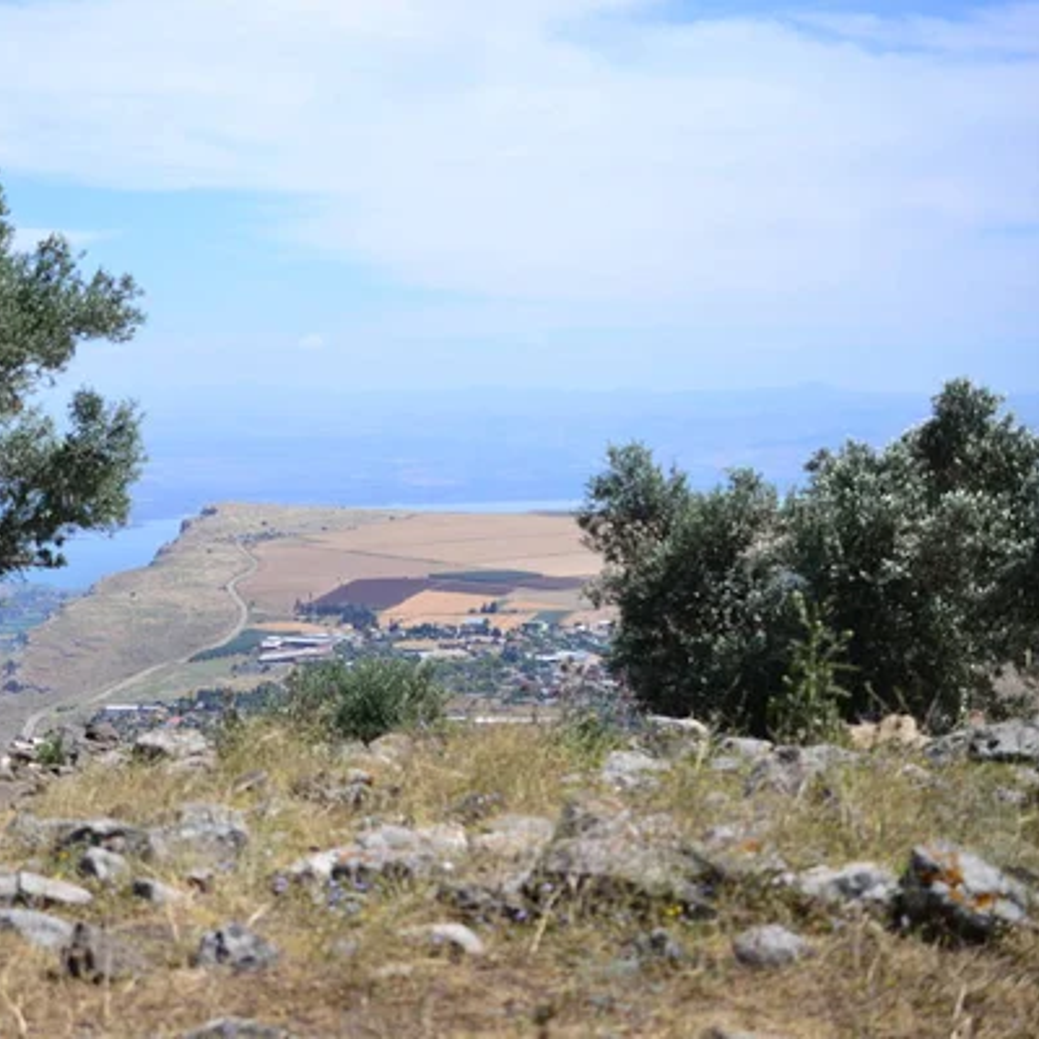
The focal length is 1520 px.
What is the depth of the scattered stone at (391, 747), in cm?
1151.6
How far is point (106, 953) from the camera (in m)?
6.621
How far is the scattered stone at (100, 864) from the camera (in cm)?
807.4
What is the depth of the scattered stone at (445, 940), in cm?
668.8
